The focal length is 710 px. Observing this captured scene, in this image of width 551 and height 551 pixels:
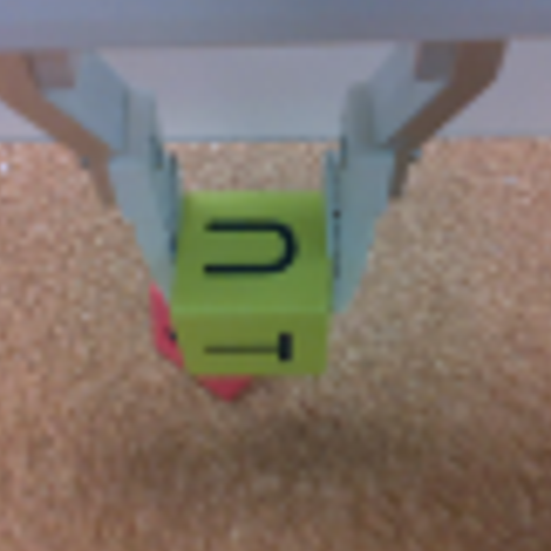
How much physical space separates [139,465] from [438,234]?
0.549ft

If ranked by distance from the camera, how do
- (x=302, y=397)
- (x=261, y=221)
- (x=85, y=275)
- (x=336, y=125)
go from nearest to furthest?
(x=261, y=221) < (x=302, y=397) < (x=85, y=275) < (x=336, y=125)

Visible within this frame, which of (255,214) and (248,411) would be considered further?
(248,411)

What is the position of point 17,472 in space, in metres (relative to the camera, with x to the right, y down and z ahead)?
(-0.084, 0.064, 0.235)

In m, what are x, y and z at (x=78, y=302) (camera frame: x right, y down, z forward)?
(-0.079, 0.011, 0.286)

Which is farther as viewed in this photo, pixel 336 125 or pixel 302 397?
pixel 336 125

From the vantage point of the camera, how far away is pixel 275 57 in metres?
0.351

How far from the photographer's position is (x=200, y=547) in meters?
0.217

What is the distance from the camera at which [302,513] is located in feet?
0.742

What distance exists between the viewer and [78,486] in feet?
0.759

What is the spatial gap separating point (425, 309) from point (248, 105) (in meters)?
0.142

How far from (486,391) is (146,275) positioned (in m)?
0.142

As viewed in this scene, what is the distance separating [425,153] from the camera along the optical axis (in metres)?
0.365

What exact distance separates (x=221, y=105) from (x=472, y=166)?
0.425 ft

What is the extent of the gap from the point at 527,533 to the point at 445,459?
33 millimetres

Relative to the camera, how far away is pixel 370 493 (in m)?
0.232

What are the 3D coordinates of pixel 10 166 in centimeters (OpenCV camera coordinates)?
(-12.8, -5.2, 34.8)

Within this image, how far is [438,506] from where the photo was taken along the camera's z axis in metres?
0.230

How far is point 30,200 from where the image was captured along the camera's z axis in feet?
1.083

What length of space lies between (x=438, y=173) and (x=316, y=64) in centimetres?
8.1

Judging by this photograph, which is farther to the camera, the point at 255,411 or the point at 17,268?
the point at 17,268

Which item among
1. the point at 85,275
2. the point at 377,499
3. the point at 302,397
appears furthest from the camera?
the point at 85,275

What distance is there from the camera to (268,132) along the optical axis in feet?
1.201
